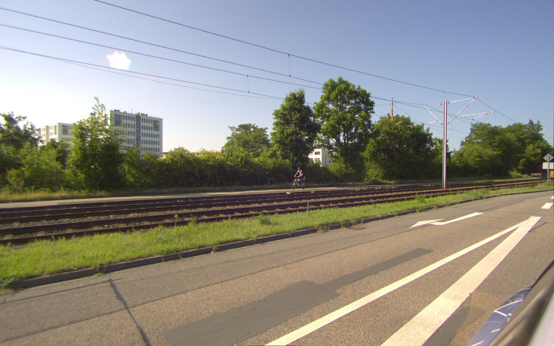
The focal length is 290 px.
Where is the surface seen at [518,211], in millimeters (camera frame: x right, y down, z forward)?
(8933, 1471, 10455)

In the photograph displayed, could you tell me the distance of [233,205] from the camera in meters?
13.7

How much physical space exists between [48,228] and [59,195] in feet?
34.0

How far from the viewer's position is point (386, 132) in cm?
3662

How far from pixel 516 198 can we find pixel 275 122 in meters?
18.4

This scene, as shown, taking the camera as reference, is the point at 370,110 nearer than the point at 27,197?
No

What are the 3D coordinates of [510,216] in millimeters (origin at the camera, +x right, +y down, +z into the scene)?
(7899, 1487, 9531)

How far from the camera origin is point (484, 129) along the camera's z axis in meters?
62.3

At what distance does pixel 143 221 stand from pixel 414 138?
39.9 meters

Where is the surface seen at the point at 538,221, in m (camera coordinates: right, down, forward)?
(7.84, 1.47, 8.46)

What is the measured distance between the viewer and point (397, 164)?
38688mm

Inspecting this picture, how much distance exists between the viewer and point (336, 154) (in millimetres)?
35807

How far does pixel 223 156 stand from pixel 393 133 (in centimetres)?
2312

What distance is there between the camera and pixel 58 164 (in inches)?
790

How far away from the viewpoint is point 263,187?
2445cm

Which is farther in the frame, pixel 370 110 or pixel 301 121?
pixel 370 110

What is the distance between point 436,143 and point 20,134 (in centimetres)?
5264

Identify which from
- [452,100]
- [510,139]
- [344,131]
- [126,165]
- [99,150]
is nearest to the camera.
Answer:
[99,150]

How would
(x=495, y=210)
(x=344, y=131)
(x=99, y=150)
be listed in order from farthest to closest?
(x=344, y=131)
(x=99, y=150)
(x=495, y=210)

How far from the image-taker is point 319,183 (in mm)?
28847

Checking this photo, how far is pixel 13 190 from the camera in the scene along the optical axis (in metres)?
16.2

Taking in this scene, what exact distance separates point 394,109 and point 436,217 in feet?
112
